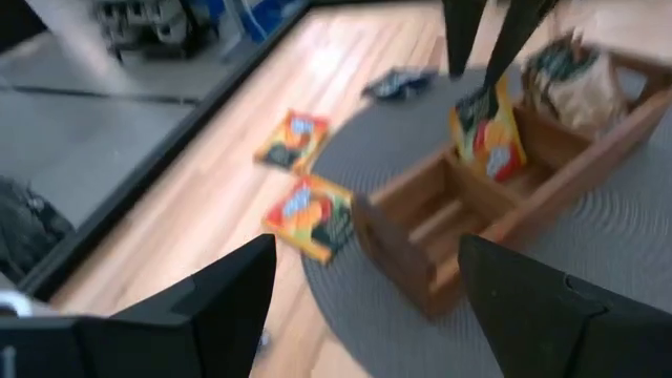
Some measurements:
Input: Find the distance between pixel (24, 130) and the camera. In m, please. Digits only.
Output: 2.459
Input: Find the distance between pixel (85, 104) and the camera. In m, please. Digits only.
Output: 2.540
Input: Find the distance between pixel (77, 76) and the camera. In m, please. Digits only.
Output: 2.950
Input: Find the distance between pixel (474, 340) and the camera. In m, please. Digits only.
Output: 0.207
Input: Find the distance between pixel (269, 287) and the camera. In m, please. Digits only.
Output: 0.097
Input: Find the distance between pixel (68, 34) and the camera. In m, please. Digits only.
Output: 3.729
